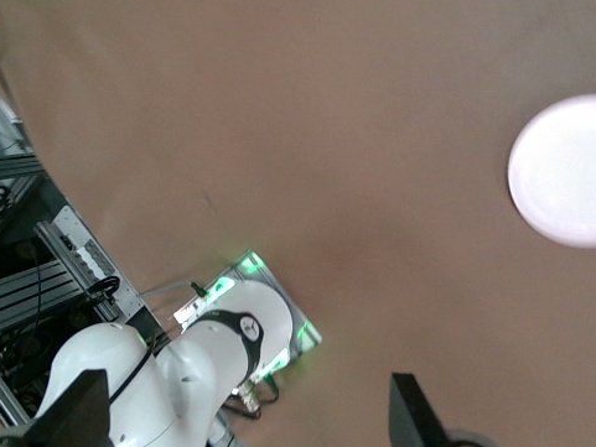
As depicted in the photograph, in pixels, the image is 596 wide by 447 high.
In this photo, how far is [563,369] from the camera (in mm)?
686

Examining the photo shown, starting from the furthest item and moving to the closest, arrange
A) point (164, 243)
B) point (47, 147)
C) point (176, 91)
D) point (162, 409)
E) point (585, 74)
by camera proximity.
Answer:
1. point (47, 147)
2. point (164, 243)
3. point (176, 91)
4. point (585, 74)
5. point (162, 409)

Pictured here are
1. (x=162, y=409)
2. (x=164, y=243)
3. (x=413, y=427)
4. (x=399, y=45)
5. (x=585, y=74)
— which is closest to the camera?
(x=413, y=427)

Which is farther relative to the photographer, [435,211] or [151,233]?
[151,233]

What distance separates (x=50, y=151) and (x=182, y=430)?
0.666 meters

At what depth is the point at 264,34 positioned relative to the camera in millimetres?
742

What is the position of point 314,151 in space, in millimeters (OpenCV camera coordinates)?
(25, -113, 753)

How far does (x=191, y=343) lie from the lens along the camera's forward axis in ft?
2.141

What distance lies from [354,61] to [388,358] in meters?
0.466

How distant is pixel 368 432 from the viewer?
82.0cm

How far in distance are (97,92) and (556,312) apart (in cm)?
85.0

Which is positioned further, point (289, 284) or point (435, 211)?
point (289, 284)

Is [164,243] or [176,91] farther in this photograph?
[164,243]

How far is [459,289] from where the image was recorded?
0.715 metres

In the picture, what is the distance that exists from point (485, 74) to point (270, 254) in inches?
16.85

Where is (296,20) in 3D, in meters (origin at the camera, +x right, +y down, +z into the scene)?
(-0.002, -0.309, 0.719)

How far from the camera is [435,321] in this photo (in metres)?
0.738

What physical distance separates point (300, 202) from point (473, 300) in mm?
301

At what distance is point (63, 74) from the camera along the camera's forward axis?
90.3 centimetres

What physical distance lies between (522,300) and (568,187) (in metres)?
0.169

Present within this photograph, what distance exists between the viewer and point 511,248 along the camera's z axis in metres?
0.677

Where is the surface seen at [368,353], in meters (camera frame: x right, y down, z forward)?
(0.114, 0.212, 0.790)

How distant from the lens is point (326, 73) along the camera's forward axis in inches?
28.33
